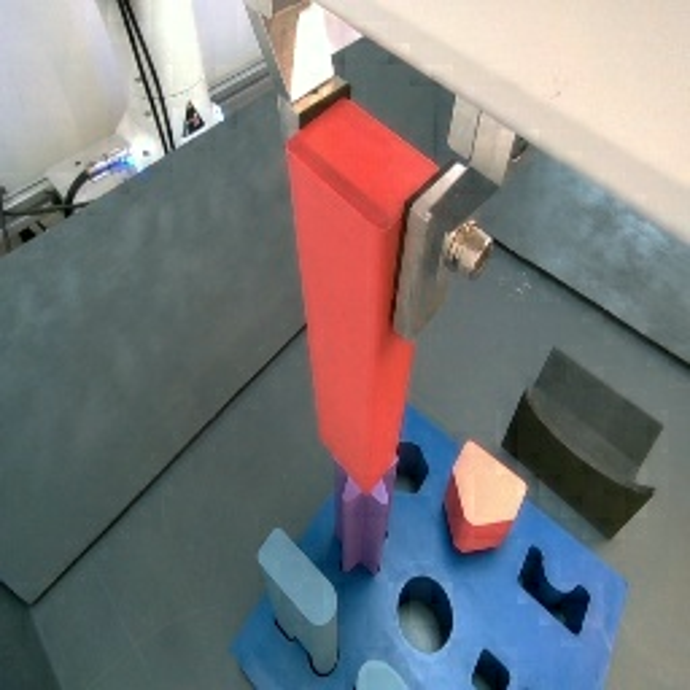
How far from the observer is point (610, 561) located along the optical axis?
399 millimetres

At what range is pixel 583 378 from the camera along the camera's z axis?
0.465 metres

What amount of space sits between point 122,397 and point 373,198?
0.389 metres

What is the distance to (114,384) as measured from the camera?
1.370 feet

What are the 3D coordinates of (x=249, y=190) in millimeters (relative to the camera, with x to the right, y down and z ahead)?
(-104, -141, 500)

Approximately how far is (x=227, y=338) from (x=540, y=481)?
360 mm

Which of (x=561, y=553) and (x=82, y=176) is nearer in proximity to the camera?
(x=561, y=553)

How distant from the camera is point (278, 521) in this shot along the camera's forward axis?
421mm

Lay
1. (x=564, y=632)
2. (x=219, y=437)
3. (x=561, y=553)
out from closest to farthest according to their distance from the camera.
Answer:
1. (x=564, y=632)
2. (x=561, y=553)
3. (x=219, y=437)

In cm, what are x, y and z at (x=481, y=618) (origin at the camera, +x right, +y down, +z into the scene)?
(11.3, 15.9, 32.8)

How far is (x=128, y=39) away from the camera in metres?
0.506

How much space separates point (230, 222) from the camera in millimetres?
487

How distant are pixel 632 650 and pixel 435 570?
0.603 ft

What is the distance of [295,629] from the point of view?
0.289 metres

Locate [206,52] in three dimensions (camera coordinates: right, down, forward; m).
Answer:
(-0.290, -0.493, 0.931)

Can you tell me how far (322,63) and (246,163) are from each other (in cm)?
39.7

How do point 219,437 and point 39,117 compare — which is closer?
point 219,437

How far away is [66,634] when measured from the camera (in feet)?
1.210

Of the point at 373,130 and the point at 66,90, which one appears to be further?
the point at 66,90

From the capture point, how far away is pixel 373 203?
111 millimetres

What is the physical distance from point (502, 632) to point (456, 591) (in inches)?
1.53

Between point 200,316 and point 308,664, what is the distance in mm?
286

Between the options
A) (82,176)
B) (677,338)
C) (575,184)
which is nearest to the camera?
(677,338)
